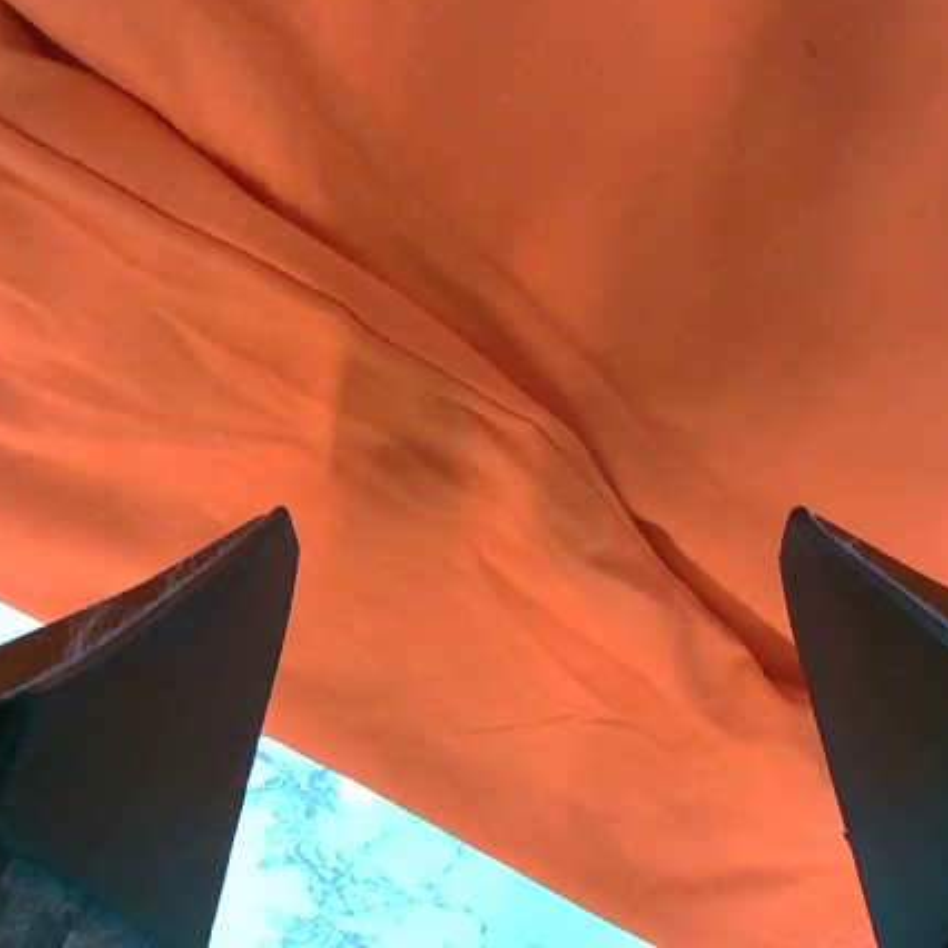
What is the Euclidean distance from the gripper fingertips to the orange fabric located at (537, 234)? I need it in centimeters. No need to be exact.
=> 5 cm.
